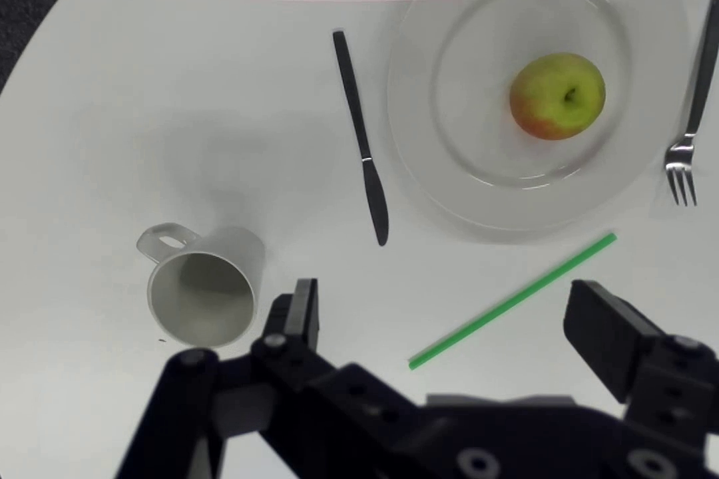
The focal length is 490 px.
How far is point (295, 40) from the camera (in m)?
0.415
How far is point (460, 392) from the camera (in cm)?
53.1
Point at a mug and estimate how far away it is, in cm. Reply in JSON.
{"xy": [210, 291], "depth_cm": 45.8}
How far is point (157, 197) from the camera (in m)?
0.458
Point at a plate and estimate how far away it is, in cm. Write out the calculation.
Position in the image: (516, 209)
Edge pixels: (388, 118), (678, 118)
Span in the image = 678 - 388 = 290 px
Actual span ≈ 25.4 cm
Distance from the camera = focal length · actual span / span in the image = 490 · 25.4 / 290 = 42.9 cm
